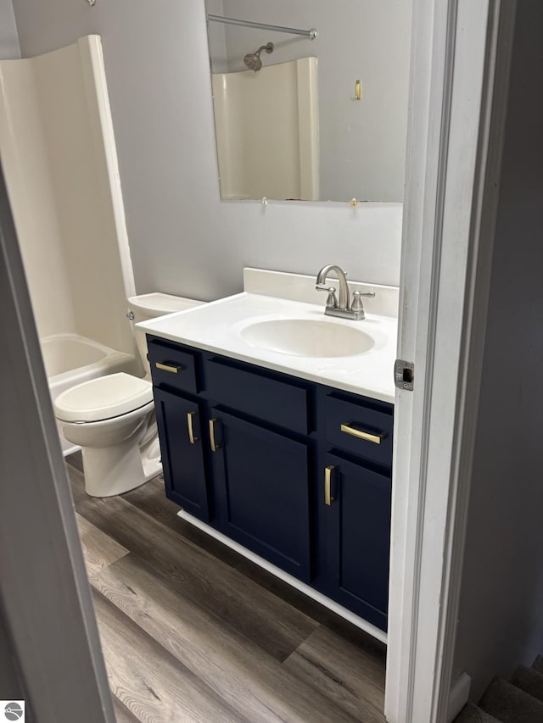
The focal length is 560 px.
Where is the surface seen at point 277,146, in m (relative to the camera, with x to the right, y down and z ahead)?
(0.02, -0.79, 2.03)

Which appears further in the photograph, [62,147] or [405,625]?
[62,147]

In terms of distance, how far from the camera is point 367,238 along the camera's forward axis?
6.18ft

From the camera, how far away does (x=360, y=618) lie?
1694mm

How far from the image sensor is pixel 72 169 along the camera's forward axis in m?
2.92

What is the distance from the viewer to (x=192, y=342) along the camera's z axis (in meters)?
1.78

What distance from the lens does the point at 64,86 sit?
2.72 m

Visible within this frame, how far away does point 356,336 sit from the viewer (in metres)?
1.80

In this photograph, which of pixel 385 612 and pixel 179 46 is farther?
pixel 179 46

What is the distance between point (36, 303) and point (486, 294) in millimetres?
2865

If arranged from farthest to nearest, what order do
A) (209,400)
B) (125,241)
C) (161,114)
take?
(125,241), (161,114), (209,400)

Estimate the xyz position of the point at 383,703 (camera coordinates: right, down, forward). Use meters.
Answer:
(0.30, 0.92, 1.50)

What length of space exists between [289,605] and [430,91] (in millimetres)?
1564

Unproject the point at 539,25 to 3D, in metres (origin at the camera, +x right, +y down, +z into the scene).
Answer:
(0.45, -0.56, 0.93)

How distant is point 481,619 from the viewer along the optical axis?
1.37m

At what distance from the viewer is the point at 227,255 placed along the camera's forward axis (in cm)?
236

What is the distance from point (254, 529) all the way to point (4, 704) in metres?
1.51

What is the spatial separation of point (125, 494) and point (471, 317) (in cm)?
191

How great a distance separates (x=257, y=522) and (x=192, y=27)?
1843 millimetres

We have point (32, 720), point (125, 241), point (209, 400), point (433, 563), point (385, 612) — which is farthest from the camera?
point (125, 241)

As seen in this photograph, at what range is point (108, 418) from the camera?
2.23 meters

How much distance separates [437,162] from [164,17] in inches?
69.6

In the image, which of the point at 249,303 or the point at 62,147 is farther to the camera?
the point at 62,147
